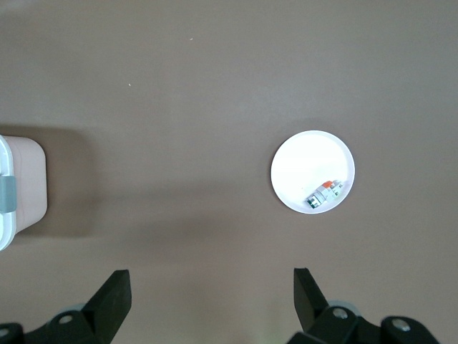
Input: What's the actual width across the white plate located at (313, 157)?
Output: 18.3 cm
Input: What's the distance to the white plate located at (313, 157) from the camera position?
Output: 61.4 cm
